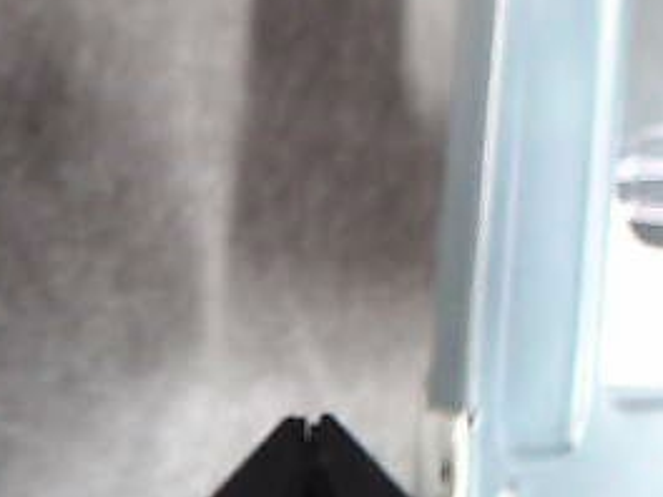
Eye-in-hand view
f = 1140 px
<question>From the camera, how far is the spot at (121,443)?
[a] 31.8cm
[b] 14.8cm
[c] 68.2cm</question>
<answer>b</answer>
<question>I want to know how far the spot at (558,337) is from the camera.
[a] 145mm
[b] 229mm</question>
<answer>a</answer>
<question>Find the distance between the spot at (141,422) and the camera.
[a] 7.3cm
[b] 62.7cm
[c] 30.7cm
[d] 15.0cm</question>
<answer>d</answer>
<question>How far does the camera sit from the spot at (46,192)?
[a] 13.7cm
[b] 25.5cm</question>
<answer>a</answer>
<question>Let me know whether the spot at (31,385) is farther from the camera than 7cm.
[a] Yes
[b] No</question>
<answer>a</answer>
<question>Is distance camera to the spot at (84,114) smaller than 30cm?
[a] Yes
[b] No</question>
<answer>a</answer>
